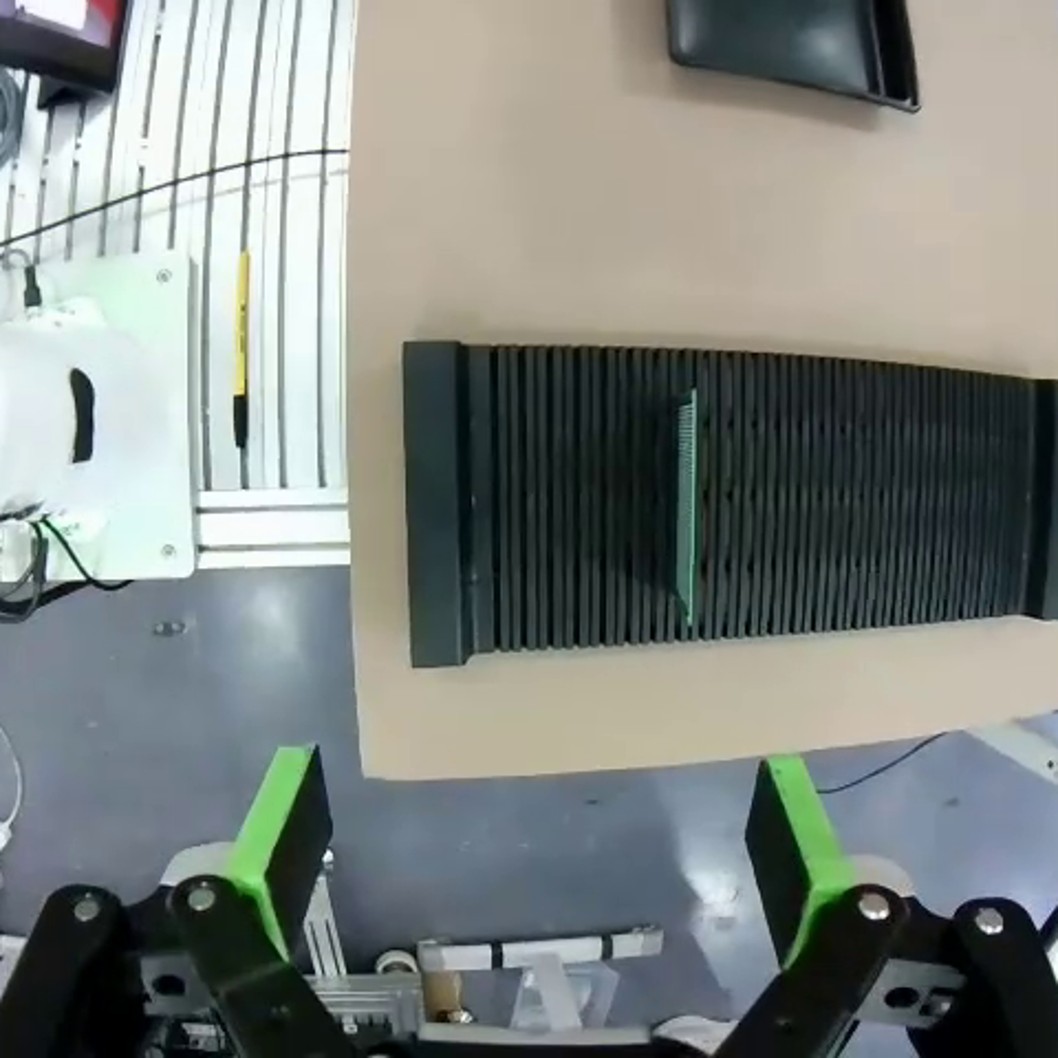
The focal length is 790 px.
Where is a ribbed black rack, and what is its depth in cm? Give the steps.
Pixel: (876, 494)
Endpoints: (741, 353), (741, 635)
Apparent size = 635 - 353 = 282 px
Actual size ≈ 17.5 cm
Depth = focal length · actual size / apparent size = 790 · 17.5 / 282 = 49.0 cm
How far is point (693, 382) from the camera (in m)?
0.452
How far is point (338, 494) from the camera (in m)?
0.589
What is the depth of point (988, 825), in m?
1.729
